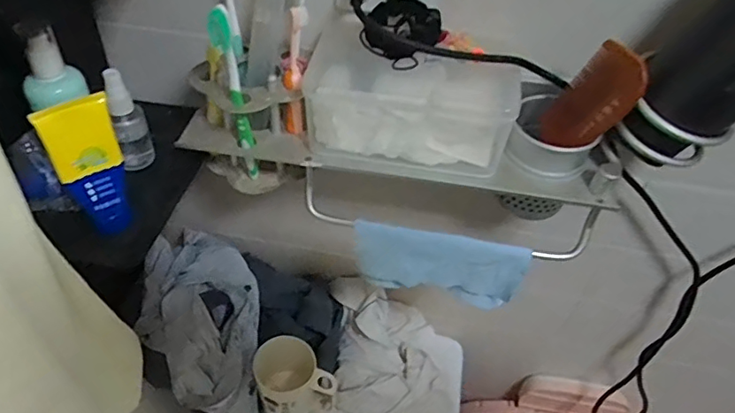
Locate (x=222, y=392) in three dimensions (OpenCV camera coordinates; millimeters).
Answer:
(-186, 237, 669)

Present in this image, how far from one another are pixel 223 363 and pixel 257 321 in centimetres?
7.3

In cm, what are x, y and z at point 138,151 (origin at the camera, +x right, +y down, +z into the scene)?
(-22.5, -5.4, 51.2)

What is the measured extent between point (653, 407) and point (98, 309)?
779mm

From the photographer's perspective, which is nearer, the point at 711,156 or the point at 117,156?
the point at 117,156

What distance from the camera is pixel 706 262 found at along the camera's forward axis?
613 millimetres

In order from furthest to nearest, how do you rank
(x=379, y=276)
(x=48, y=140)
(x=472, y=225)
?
(x=472, y=225)
(x=379, y=276)
(x=48, y=140)

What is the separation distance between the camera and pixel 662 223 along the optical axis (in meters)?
0.580

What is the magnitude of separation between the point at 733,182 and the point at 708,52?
164 mm

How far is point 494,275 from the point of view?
522mm

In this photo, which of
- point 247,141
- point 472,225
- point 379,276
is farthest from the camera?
point 472,225

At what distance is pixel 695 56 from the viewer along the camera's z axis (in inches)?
18.17

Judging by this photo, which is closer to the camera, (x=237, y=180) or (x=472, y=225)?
(x=237, y=180)

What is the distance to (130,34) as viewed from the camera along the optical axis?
544mm

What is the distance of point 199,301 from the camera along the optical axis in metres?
0.677

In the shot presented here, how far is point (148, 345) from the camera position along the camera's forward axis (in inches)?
25.26

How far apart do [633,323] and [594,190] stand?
31.8 cm

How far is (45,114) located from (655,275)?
0.648 m

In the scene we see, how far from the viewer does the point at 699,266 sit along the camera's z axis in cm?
61.5

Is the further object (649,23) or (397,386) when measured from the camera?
(397,386)

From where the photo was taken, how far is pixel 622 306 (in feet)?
2.331

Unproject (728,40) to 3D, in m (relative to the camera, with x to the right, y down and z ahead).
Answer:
(0.259, -0.120, 0.416)

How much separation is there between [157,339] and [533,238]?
0.472 meters
